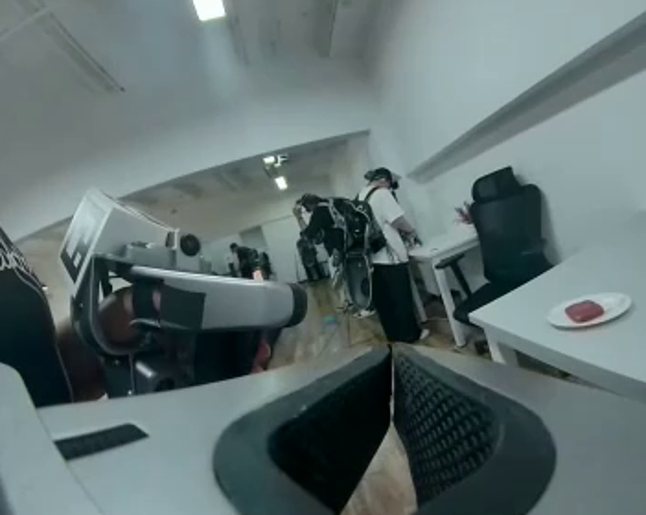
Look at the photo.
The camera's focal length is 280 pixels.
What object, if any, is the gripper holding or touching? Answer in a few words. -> Nothing
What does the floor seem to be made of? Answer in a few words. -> Wood or wood-look planks
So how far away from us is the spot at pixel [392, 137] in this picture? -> 9.0 feet
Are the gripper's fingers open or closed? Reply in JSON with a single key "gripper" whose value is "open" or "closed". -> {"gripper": "closed"}
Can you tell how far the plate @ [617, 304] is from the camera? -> 1.2 feet
